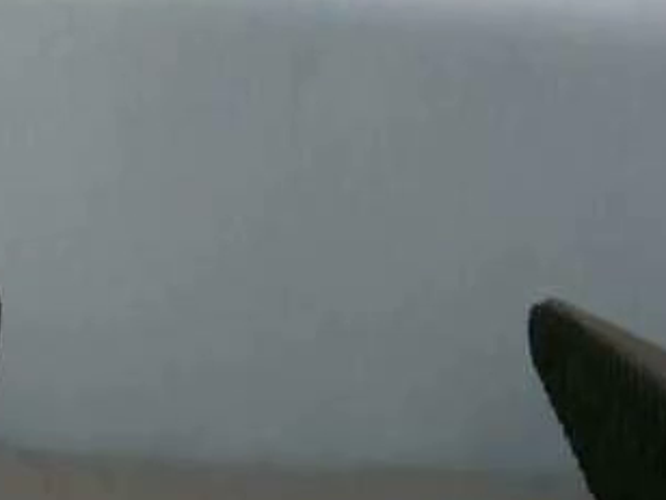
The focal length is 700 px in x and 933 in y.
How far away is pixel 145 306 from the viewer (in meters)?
0.659

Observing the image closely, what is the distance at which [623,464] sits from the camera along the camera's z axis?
0.360 feet

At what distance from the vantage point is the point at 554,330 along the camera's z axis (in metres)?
0.125

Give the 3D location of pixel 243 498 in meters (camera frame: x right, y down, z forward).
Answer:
(-0.081, 0.169, 0.622)

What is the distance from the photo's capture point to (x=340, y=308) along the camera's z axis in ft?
2.271

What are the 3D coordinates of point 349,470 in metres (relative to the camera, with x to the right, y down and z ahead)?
(0.015, 0.165, 0.703)

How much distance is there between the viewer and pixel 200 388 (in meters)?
0.681

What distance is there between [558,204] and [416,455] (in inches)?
8.92

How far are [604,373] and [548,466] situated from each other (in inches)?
26.99

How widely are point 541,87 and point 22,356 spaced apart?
52.3 cm

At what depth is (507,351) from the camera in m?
0.728

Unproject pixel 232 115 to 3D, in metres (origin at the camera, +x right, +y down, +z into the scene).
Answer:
(-0.093, -0.091, 0.644)

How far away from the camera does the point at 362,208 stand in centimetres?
67.9

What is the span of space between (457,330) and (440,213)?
9.0cm

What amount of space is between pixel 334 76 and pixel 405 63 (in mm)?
64

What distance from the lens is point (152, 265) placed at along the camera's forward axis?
0.653m

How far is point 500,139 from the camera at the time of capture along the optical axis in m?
0.690

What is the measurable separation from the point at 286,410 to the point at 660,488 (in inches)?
24.13
